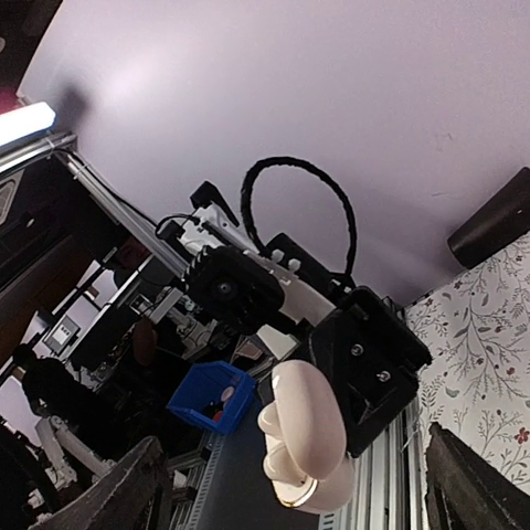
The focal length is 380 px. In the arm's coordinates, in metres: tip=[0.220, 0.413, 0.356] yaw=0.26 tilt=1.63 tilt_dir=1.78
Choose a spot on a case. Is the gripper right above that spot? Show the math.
Case: pixel (313, 443)
Going straight down, the gripper lands: below the image
Offset right in the image ≈ -0.003 m
Offset up in the image ≈ 0.013 m
Image right, in the arm's axes = (cos(yaw), sin(yaw)) = (cos(0.26), sin(0.26)) = (0.966, 0.257)
Image up, in the arm's axes = (-sin(yaw), cos(yaw)) = (-0.257, 0.966)
Move = offset right × image right + offset up × image up = -0.003 × (0.966, 0.257) + 0.013 × (-0.257, 0.966) = (-0.006, 0.012) m
New position = tip + move = (0.220, 0.413) + (-0.006, 0.012) = (0.214, 0.425) m
Distance to move = √((-0.006)² + 0.012²) = 0.013 m
Lined up (within 0.02 m)? 0.013 < 0.02, so yes
